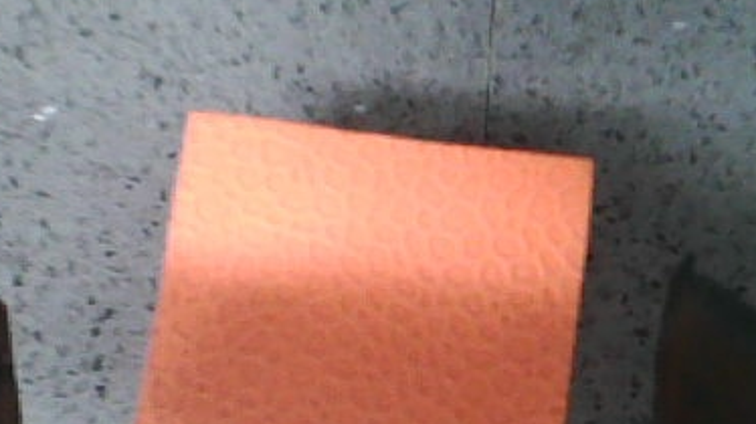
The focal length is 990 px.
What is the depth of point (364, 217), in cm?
14.6
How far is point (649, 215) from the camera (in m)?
0.203
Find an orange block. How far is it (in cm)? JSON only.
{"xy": [354, 394], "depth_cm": 13.9}
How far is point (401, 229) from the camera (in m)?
0.145
